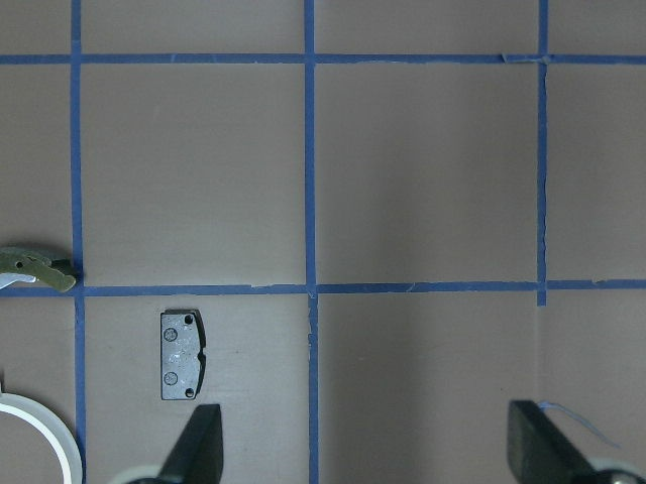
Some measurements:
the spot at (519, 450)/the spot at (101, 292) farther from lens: The spot at (101, 292)
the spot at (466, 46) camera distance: 486 millimeters
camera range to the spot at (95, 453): 482 millimeters
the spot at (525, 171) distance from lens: 491 millimeters
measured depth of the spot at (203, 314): 482 millimeters
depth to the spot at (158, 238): 480 millimeters
